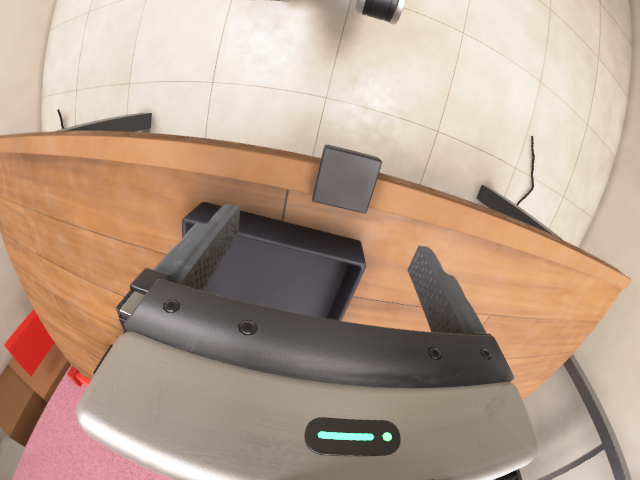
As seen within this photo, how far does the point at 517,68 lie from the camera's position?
2.217 feet

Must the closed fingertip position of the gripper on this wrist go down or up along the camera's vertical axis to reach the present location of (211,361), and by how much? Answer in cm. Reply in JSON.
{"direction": "down", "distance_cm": 2.6}

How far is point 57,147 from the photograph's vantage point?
0.20 m

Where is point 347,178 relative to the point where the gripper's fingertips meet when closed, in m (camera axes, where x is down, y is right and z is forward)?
(-0.051, 0.017, 0.055)

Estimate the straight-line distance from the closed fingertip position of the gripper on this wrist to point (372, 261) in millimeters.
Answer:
143

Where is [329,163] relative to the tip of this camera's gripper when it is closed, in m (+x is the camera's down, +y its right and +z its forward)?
(-0.062, 0.002, 0.049)

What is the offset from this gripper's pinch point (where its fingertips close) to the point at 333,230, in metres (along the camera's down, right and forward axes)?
(-0.010, 0.009, 0.113)

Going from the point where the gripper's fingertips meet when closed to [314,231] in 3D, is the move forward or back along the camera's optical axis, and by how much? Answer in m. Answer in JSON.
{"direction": "forward", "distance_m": 0.105}

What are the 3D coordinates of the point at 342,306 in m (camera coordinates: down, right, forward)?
(0.070, 0.024, 0.262)

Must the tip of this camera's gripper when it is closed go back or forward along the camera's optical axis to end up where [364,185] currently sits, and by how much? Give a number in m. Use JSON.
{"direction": "forward", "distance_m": 0.057}

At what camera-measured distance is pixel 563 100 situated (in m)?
0.69

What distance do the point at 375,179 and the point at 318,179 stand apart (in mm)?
48

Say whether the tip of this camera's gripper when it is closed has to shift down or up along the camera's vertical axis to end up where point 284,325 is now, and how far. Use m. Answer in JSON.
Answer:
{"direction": "down", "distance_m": 0.021}

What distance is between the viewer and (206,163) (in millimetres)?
221

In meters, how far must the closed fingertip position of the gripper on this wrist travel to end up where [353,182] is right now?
0.08

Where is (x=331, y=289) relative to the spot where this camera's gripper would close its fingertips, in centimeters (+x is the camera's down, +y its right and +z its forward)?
(5.9, 0.8, 14.5)

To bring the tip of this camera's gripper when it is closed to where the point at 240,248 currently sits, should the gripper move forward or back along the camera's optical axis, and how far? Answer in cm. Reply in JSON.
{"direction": "forward", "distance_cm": 12.2}

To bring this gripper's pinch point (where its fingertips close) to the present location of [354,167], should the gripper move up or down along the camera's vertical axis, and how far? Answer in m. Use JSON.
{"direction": "up", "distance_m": 0.060}

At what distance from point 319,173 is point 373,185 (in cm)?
4.7

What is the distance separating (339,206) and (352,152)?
0.05 metres
